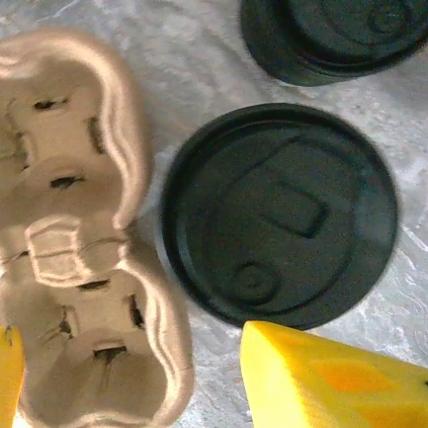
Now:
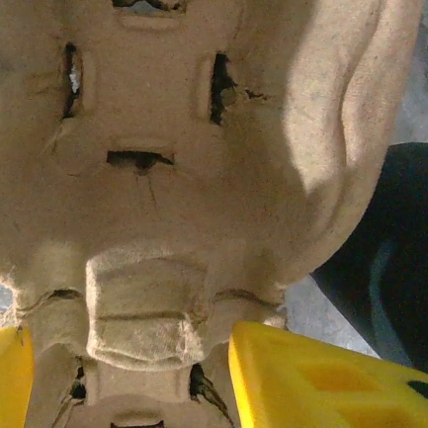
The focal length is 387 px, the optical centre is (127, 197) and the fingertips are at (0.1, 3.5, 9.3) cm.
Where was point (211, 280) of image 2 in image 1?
[84, 230]
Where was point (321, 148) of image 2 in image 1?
[116, 154]
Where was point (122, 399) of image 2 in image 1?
[96, 332]
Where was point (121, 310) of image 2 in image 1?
[43, 252]
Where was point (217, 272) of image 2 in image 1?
[94, 228]
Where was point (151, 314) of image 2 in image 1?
[57, 252]
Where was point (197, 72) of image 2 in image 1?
[82, 130]
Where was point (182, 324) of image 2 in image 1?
[73, 255]
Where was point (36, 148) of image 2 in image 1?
[7, 185]
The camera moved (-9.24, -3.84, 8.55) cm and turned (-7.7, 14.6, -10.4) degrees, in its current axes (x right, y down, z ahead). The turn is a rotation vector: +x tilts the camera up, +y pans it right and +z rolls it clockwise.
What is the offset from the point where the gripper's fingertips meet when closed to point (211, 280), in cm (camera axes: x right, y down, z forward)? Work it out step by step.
Match in image 1: (84, 230)
Lens distortion: small
Without the rotation = (84, 230) rotated by (7.7, -14.6, 10.4) degrees = (-21, 160)
Disparity in x = -21 - 211 = -232 px
Pixels from centre = -21 - 127 = -148 px
Depth = (focal length × move right - pixels from centre × move ahead) / disparity = (387 × (-9.24) - (-148) × 8.55) / (-232) = (-3575.88 - (-1265.4)) / (-232) = -2310.48 / (-232) = 10.0 cm
Right of the camera = (x - centre x) × depth / focal length = (211 - 127) × 10.0 / 387 = 2.2 cm
Down from the camera = (y - centre y) × depth / focal length = (280 - 197) × 10.0 / 387 = 2.1 cm
From the fingertips = (right, down, depth) - fingertips = (2.2, 2.1, 10.0) - (0.1, 3.5, 9.3) = (2.1, -1.4, 0.7) cm
Would closing now pinch that exact spot? maybe
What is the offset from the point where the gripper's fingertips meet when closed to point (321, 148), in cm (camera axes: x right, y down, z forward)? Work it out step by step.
Match in image 1: (116, 154)
Lens distortion: small
Without the rotation = (116, 154) rotated by (7.7, -14.6, 10.4) degrees = (27, 87)
Disparity in x = 27 - 321 = -294 px
Pixels from centre = 27 - 127 = -100 px
Depth = (focal length × move right - pixels from centre × move ahead) / disparity = (387 × (-9.24) - (-100) × 8.55) / (-294) = (-3575.88 - (-855)) / (-294) = -2720.88 / (-294) = 9.3 cm
Right of the camera = (x - centre x) × depth / focal length = (321 - 127) × 9.3 / 387 = 4.7 cm
Down from the camera = (y - centre y) × depth / focal length = (148 - 197) × 9.3 / 387 = -1.2 cm
From the fingertips = (right, down, depth) - fingertips = (4.7, -1.2, 9.3) - (0.1, 3.5, 9.3) = (4.6, -4.7, 0.0) cm
Would closing now pinch that exact spot? no
